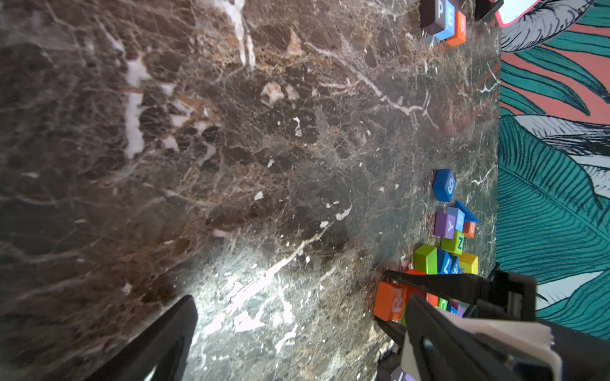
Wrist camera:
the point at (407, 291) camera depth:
20 centimeters
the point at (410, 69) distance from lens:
23 centimeters
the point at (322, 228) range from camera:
16 centimeters
